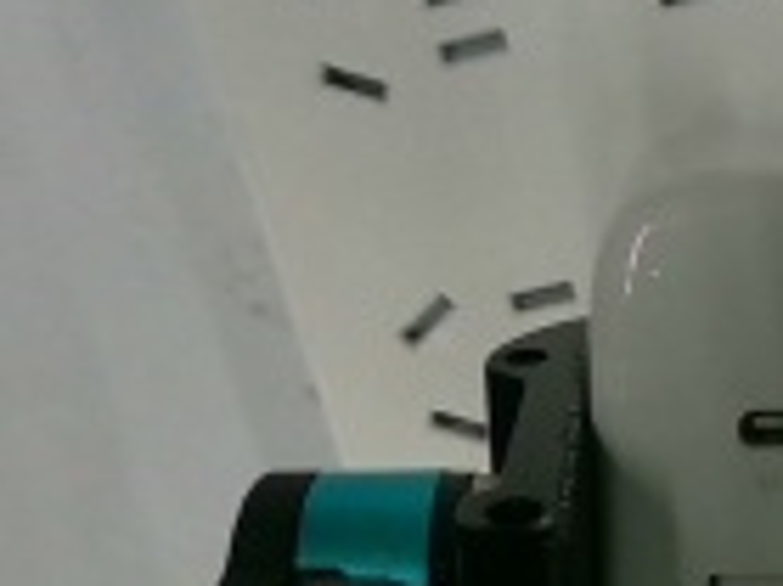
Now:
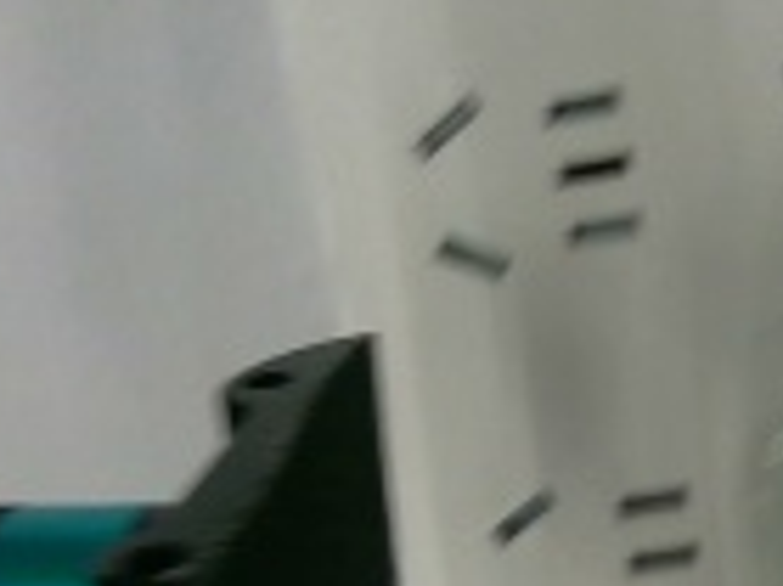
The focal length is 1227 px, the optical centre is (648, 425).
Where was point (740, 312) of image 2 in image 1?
[605, 116]
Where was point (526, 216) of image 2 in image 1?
[400, 39]
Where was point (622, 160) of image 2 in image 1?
out of view
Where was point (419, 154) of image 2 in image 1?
out of view
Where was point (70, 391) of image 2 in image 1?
[2, 244]
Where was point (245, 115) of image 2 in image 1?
out of view
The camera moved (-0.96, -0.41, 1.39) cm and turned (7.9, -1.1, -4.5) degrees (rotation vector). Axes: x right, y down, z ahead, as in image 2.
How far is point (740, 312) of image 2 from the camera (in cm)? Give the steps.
Same point in image 1: (605, 116)
Lens distortion: small
Without the rotation = (605, 116) rotated by (-7.9, 1.1, 4.5) degrees = (647, 289)
Disparity in x = 647 - 740 = -93 px
Pixels from centre = 647 - 648 = -1 px
Depth = (focal length × move right - pixels from centre × move ahead) / disparity = (1227 × (-0.96) - (-1) × 1.39) / (-93) = (-1177.92 - (-1.39)) / (-93) = -1176.53 / (-93) = 12.7 cm
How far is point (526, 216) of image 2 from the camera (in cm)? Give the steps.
Same point in image 1: (400, 39)
Lens distortion: small
Without the rotation = (400, 39) rotated by (-7.9, 1.1, 4.5) degrees = (456, 203)
Disparity in x = 456 - 526 = -70 px
Pixels from centre = 456 - 648 = -192 px
Depth = (focal length × move right - pixels from centre × move ahead) / disparity = (1227 × (-0.96) - (-192) × 1.39) / (-70) = (-1177.92 - (-266.88)) / (-70) = -911.04 / (-70) = 13.0 cm
